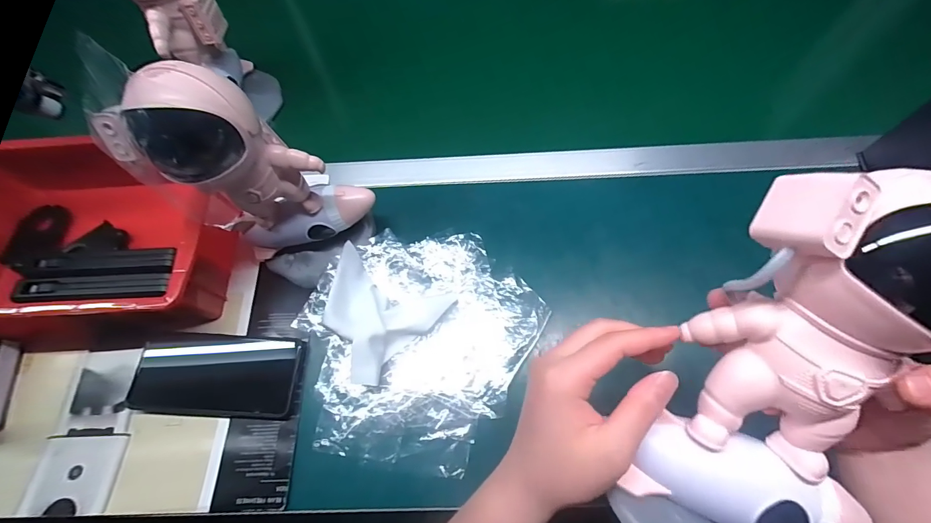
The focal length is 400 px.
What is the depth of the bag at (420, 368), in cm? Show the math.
Endpoints: (292, 326), (545, 326)
Physical size ≈ 25.7 cm
Size in pixels = 545 - 292 = 253 px
Depth = focal length × physical size / size in pixels = 400 × 25.7 / 253 = 40.6 cm
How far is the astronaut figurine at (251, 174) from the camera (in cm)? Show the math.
Endpoints: (123, 88), (336, 246)
Physical size ≈ 23.1 cm
Size in pixels = √((336 - 123)² + (246 - 88)²) = 265 px
Depth = focal length × physical size / size in pixels = 400 × 23.1 / 265 = 34.9 cm
